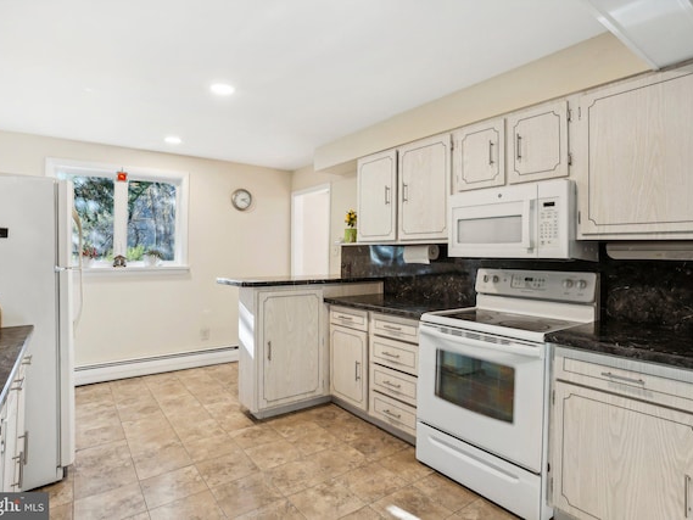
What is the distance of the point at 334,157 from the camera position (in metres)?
3.88

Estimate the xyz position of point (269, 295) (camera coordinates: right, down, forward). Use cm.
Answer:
(-58, 27, 302)

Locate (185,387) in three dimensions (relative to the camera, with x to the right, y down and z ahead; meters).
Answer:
(-1.52, 1.21, 3.78)

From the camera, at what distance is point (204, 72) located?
247 centimetres

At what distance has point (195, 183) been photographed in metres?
4.56

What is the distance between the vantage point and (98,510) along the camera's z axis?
196 centimetres

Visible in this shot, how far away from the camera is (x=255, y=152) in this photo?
438cm

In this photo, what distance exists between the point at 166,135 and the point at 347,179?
71.3 inches

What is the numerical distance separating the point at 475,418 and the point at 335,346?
1.40 metres

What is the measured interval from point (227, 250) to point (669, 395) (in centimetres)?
429

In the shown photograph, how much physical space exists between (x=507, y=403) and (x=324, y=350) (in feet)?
5.48

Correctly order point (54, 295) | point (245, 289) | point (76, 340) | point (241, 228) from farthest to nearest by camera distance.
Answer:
point (241, 228) → point (76, 340) → point (245, 289) → point (54, 295)

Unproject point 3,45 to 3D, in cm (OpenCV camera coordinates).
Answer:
(-185, -115, 217)

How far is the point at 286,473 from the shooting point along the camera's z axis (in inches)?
90.5

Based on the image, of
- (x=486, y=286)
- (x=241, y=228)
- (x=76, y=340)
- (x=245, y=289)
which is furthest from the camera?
(x=241, y=228)

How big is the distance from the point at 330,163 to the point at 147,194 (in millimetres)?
2081

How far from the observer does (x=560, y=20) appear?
6.11 feet

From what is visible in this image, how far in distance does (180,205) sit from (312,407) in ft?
8.98

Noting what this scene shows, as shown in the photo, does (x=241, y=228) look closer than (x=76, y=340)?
No

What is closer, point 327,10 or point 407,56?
point 327,10

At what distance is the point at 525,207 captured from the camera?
2.17m

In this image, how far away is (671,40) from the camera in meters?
1.58
